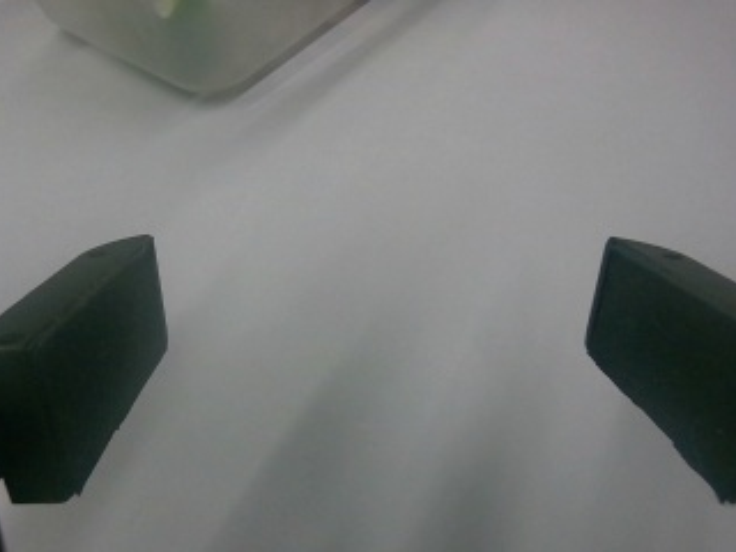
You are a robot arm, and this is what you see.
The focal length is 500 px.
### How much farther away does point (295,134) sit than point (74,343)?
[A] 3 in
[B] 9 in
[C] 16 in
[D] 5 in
D

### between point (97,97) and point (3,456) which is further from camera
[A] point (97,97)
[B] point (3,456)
A

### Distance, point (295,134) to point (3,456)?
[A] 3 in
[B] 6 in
B

